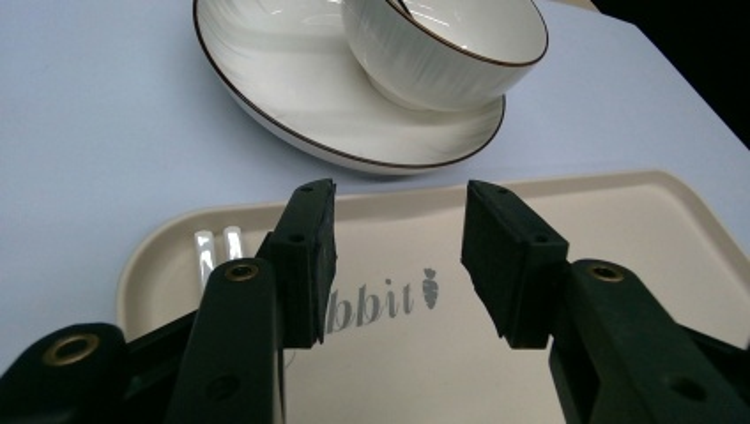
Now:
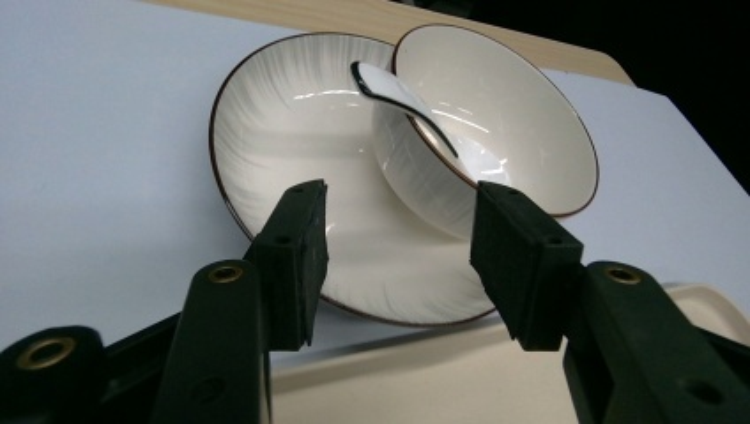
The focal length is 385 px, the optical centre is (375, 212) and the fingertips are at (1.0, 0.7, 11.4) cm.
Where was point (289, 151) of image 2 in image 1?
[269, 45]
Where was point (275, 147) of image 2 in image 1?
[256, 41]
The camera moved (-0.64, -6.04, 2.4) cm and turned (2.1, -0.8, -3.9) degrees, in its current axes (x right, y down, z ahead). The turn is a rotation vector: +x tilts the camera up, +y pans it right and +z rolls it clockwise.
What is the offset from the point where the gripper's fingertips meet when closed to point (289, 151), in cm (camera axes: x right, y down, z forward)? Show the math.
In image 1: (269, 45)
Lens distortion: small
Corrected for the turn = (269, 45) rotated by (-2.1, 0.8, 3.9) degrees = (287, 56)
Parallax in y = 56 - 151 = -95 px
Pixels from centre = 56 - 212 = -156 px
Depth = (focal length · move down - pixels from centre · move ahead) / parallax = (385 · (-6.04) - (-156) · 2.4) / (-95) = (-2325.4 - (-374.4)) / (-95) = -1951 / (-95) = 20.5 cm
Right of the camera = (x - centre x) · depth / focal length = (289 - 375) · 20.5 / 385 = -4.6 cm
Down from the camera = (y - centre y) · depth / focal length = (151 - 212) · 20.5 / 385 = -3.2 cm
Offset = (right, down, depth) - fingertips = (-4.6, -3.2, 20.5) - (1.0, 0.7, 11.4) = (-5.6, -3.9, 9.1) cm
Between the fingers? no
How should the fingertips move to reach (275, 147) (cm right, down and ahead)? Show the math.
In image 1: (256, 41)
Lens distortion: small
Corrected for the turn = (256, 41) rotated by (-2.1, 0.8, 3.9) degrees = (275, 51)
Parallax in y = 51 - 147 = -96 px
Pixels from centre = 51 - 212 = -161 px
Depth = (focal length · move down - pixels from centre · move ahead) / parallax = (385 · (-6.04) - (-161) · 2.4) / (-96) = (-2325.4 - (-386.4)) / (-96) = -1939 / (-96) = 20.2 cm
Right of the camera = (x - centre x) · depth / focal length = (275 - 375) · 20.2 / 385 = -5.2 cm
Down from the camera = (y - centre y) · depth / focal length = (147 - 212) · 20.2 / 385 = -3.4 cm
Offset = (right, down, depth) - fingertips = (-5.2, -3.4, 20.2) - (1.0, 0.7, 11.4) = (-6.2, -4.1, 8.8) cm
Between the fingers? no
